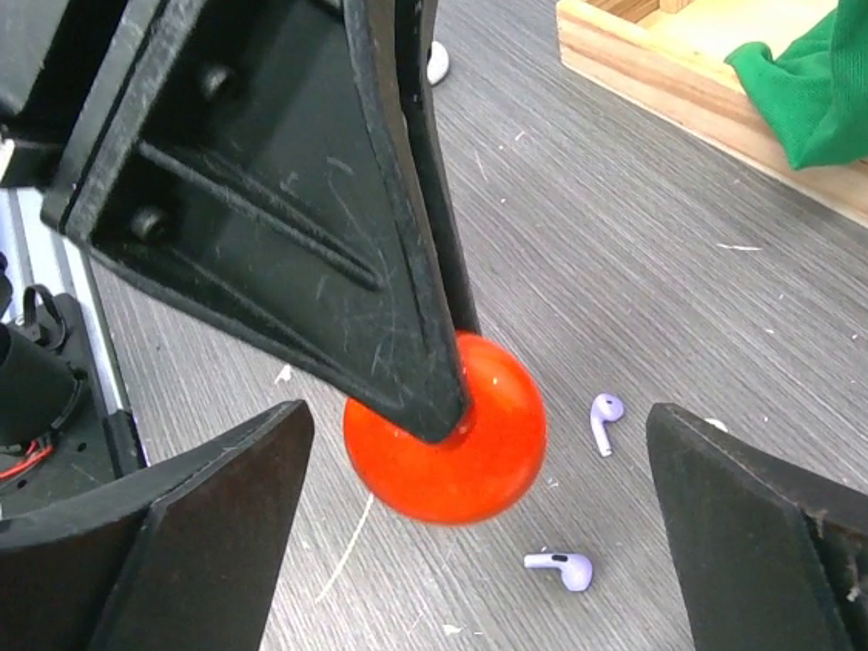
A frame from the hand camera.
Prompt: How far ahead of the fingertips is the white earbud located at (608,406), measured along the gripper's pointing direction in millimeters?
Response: Approximately 97 mm.

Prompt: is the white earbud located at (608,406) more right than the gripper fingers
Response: Yes.

